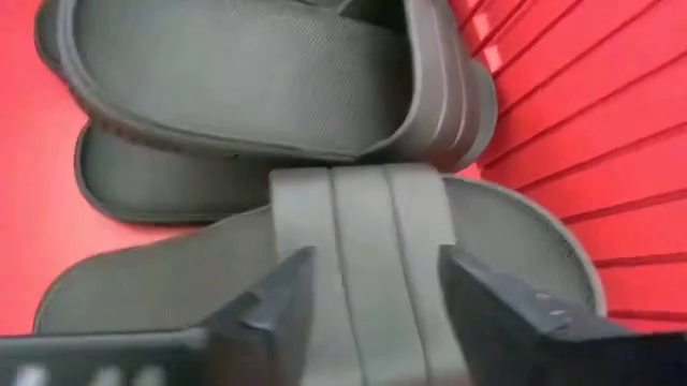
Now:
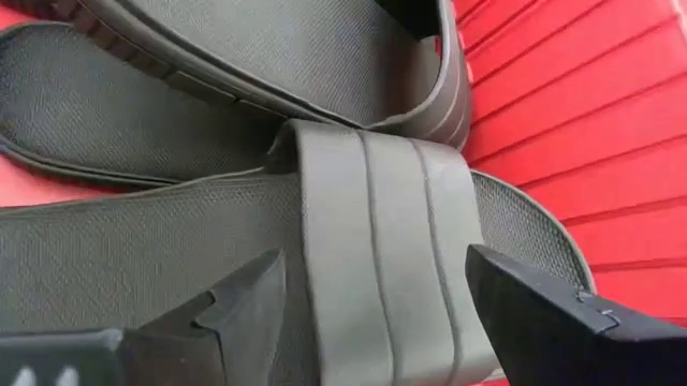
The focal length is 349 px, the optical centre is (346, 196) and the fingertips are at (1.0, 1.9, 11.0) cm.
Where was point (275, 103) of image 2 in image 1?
[266, 156]
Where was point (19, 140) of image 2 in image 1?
[106, 202]
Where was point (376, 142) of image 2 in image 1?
[344, 176]
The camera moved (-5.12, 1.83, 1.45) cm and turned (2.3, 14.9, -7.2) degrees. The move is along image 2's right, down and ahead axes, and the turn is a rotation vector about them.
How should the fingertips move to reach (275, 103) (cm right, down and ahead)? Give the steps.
Match in image 1: (266, 156)
Lens distortion: small
Corrected for the turn = (266, 156) rotated by (-2.3, -14.9, 7.2) degrees = (168, 150)
Disparity in x = 168 - 275 = -107 px
Pixels from centre = 168 - 346 = -178 px
Depth = (focal length · move right - pixels from centre · move ahead) / disparity = (349 · (-5.12) - (-178) · 1.45) / (-107) = (-1786.88 - (-258.1)) / (-107) = -1528.78 / (-107) = 14.3 cm
Right of the camera = (x - centre x) · depth / focal length = (275 - 346) · 14.3 / 349 = -2.9 cm
Down from the camera = (y - centre y) · depth / focal length = (103 - 196) · 14.3 / 349 = -3.8 cm
Offset = (right, down, depth) - fingertips = (-2.9, -3.8, 14.3) - (1.0, 1.9, 11.0) = (-3.9, -5.7, 3.3) cm
Is that point where the fingertips would close? no
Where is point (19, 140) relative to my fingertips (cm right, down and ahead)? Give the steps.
Match in image 1: (106, 202)
Lens distortion: small
Corrected for the turn = (106, 202) rotated by (-2.3, -14.9, 7.2) degrees = (-60, 175)
Disparity in x = -60 - 19 = -79 px
Pixels from centre = -60 - 346 = -406 px
Depth = (focal length · move right - pixels from centre · move ahead) / disparity = (349 · (-5.12) - (-406) · 1.45) / (-79) = (-1786.88 - (-588.7)) / (-79) = -1198.18 / (-79) = 15.2 cm
Right of the camera ≈ -14.4 cm
Down from the camera ≈ -2.5 cm
Offset = (right, down, depth) - fingertips = (-14.4, -2.5, 15.2) - (1.0, 1.9, 11.0) = (-15.4, -4.4, 4.2) cm
Is that point where the fingertips would close? no
